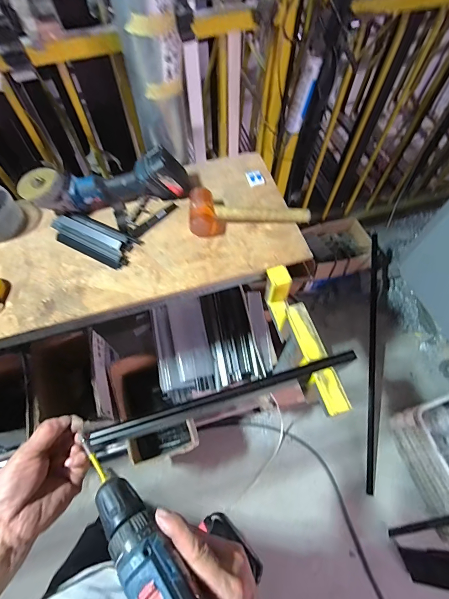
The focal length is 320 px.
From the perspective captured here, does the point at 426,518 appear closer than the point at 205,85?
Yes

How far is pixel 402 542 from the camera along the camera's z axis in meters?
1.227

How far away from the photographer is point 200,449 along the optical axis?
1.389 m

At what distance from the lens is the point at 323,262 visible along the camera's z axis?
1.579m

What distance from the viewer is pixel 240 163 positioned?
885 mm

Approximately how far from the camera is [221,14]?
0.803m

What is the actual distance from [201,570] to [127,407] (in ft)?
3.370

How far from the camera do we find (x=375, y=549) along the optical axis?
125.2 centimetres

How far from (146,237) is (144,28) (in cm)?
39.3

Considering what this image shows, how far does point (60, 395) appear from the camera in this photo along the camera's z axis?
3.741 ft

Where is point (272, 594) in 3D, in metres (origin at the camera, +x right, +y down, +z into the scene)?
(0.179, 1.094, 1.196)

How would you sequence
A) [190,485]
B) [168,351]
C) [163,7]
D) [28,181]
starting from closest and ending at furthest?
1. [163,7]
2. [28,181]
3. [168,351]
4. [190,485]

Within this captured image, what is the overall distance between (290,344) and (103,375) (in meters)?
0.668

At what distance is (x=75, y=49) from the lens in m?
0.776

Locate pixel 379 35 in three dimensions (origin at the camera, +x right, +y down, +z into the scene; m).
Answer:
(0.832, -1.415, 1.730)

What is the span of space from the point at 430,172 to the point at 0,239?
1.982 meters

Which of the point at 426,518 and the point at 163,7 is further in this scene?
the point at 426,518

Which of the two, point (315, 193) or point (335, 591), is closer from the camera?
point (335, 591)

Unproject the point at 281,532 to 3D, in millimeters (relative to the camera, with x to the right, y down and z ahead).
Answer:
(226, 919, 1271)

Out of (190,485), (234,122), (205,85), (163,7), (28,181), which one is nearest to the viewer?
(163,7)

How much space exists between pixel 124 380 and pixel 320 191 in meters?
1.288

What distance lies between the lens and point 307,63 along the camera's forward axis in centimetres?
90.5

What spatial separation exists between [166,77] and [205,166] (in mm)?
241
